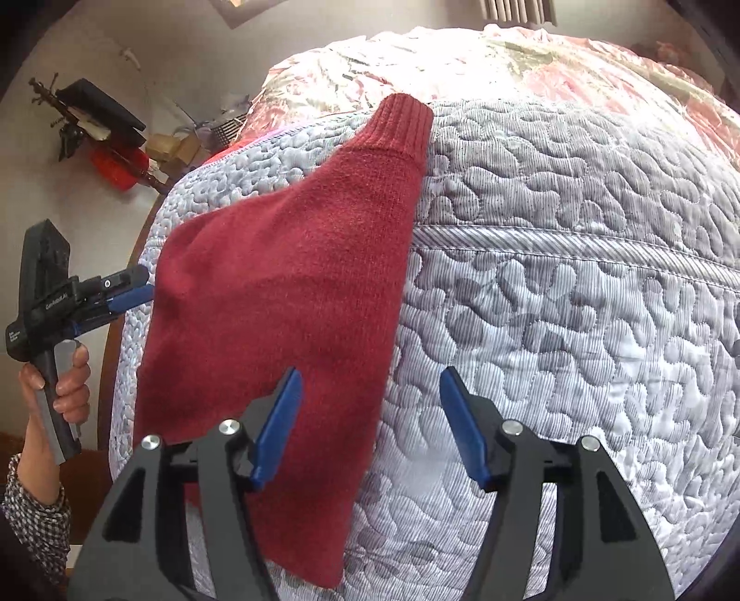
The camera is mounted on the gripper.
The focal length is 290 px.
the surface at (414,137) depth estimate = 16.5 cm
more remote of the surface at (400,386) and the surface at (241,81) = The surface at (241,81)
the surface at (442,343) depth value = 16.5 cm
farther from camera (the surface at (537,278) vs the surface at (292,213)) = The surface at (292,213)
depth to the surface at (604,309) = 12.1 cm
